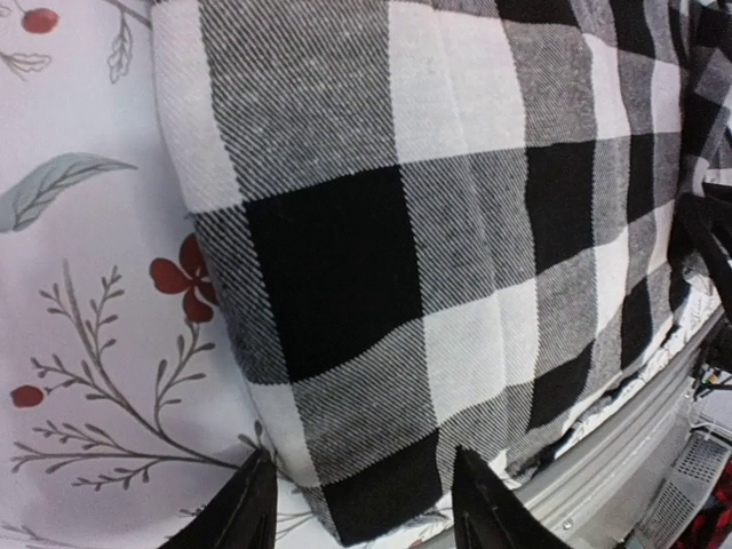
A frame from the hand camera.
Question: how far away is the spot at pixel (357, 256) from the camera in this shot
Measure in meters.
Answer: 0.083 meters

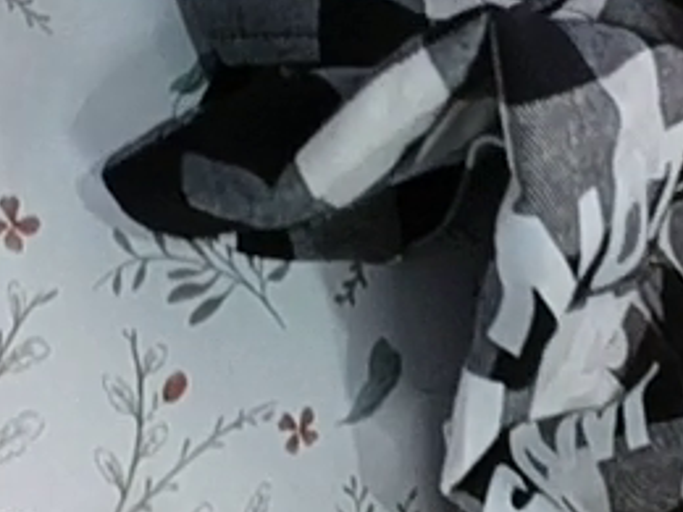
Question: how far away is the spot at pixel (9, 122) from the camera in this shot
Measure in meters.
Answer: 0.191 meters

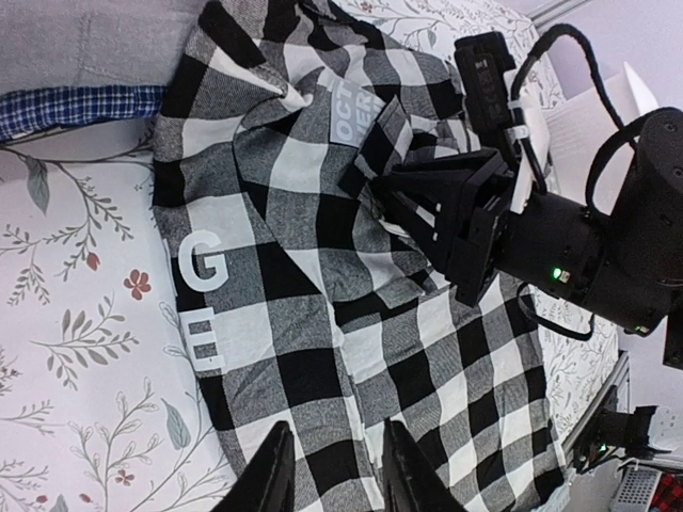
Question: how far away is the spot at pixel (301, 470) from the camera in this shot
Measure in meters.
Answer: 0.208 meters

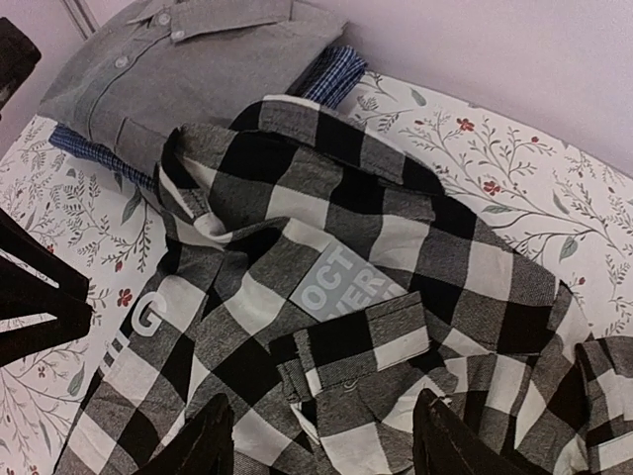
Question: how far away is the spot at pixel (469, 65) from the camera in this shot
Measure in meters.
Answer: 0.293 meters

